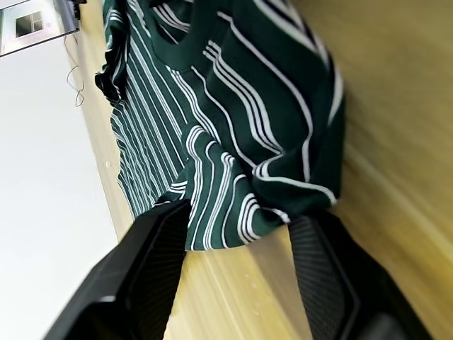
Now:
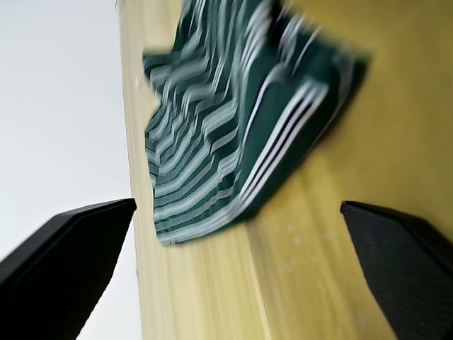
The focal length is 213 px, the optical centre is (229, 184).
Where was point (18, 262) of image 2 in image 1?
on the gripper
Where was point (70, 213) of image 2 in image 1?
on the gripper
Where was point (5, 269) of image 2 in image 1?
on the gripper
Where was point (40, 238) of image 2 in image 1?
on the gripper
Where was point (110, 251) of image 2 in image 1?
on the gripper
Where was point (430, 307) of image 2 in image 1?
on the gripper
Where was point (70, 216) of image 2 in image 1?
on the gripper
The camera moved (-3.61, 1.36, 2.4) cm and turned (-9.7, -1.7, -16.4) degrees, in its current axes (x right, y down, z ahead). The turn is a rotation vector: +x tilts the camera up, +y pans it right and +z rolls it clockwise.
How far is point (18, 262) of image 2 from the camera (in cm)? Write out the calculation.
In image 1: it moves with the camera, so can't triangulate
Estimated depth ≈ 4.9 cm
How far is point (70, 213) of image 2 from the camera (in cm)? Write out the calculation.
In image 1: it moves with the camera, so can't triangulate
Estimated depth ≈ 6.5 cm
